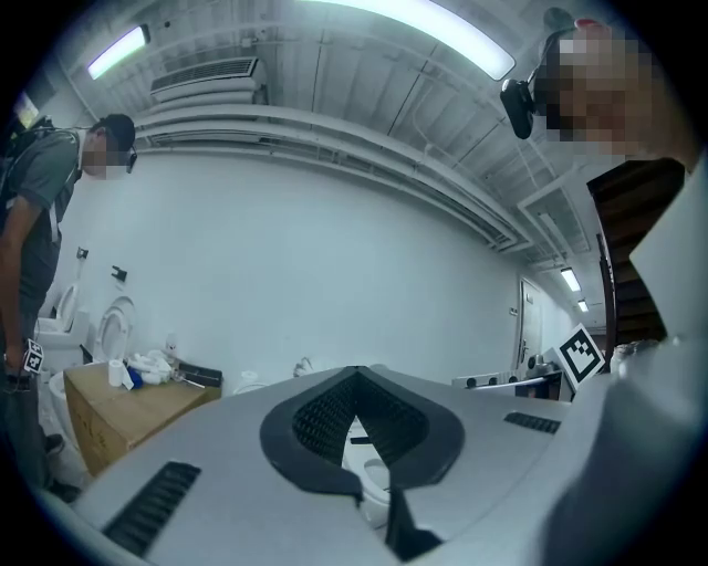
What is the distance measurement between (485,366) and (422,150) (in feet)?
7.680

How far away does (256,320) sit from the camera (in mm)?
1048

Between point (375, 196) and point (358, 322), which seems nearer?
point (358, 322)

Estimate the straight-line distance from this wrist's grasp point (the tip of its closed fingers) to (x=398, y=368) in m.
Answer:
1.343

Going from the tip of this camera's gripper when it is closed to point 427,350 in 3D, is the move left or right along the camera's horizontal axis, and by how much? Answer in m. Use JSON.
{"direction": "right", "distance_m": 0.639}

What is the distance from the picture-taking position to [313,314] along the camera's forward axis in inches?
45.72

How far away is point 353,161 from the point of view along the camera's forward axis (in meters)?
1.341

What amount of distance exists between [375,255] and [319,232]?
19.65 inches

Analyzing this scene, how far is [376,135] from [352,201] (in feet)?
1.935

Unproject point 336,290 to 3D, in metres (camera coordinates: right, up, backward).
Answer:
(-0.125, -0.044, -1.239)

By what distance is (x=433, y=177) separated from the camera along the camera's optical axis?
127.3 cm

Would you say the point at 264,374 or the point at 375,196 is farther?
the point at 375,196

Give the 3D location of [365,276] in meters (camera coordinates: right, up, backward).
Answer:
(0.095, 0.058, -1.319)

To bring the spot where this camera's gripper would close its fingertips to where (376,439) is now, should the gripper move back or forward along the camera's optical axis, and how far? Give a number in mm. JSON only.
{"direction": "back", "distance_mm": 37}

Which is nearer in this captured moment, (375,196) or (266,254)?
(266,254)

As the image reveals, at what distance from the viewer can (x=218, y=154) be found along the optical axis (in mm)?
1175

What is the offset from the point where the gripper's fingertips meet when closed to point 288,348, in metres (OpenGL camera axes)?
(-0.458, -0.392, -0.959)

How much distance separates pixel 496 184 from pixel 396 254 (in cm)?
134.5

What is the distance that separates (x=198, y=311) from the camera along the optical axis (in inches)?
36.93

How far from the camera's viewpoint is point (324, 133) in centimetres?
108.0

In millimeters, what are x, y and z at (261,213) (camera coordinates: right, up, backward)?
(-744, 572, -1199)

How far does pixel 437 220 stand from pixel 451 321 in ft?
3.551

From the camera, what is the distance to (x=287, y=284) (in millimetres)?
1152

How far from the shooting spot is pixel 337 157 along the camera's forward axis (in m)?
1.298

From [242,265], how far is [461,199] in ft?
6.463
